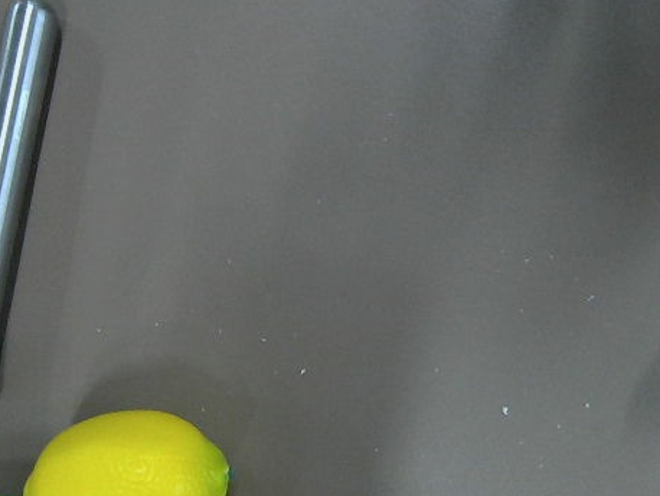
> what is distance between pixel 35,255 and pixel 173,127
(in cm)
9.8 centimeters.
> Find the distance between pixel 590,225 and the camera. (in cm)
30.9 centimeters.
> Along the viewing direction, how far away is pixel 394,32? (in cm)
32.3 centimeters.
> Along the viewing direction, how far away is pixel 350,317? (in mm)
323 millimeters.
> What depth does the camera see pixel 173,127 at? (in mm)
336 millimeters.
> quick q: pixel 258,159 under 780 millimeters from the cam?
Yes.
